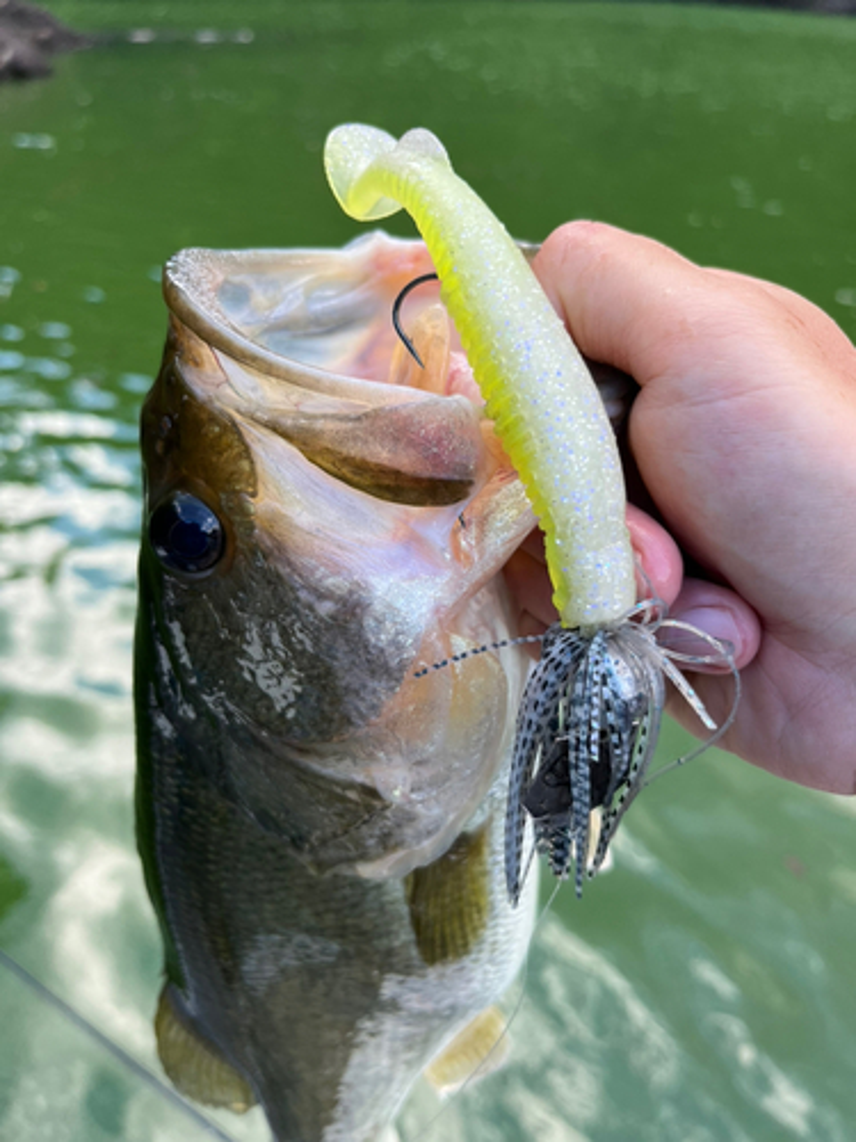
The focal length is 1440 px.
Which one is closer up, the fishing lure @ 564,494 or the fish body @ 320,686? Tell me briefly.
The fishing lure, by the look of it.
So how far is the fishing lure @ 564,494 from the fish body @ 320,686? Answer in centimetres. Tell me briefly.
Estimated: 7.0 centimeters.
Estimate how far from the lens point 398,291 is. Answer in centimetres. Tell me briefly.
The depth is 30.6 centimeters.
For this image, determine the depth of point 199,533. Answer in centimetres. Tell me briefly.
Point 199,533 sits about 27.6 centimeters away.
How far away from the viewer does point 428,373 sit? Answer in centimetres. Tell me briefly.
That's 28.4 centimeters.
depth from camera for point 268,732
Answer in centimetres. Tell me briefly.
Close to 29.1 centimeters.
